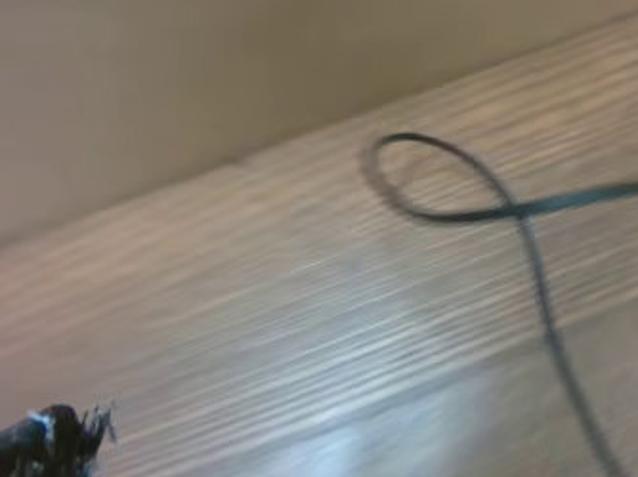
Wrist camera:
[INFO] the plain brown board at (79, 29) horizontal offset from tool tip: left by 14.0 cm
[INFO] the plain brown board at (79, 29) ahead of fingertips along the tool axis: 19.6 cm
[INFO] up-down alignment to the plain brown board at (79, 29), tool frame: up by 3.4 cm
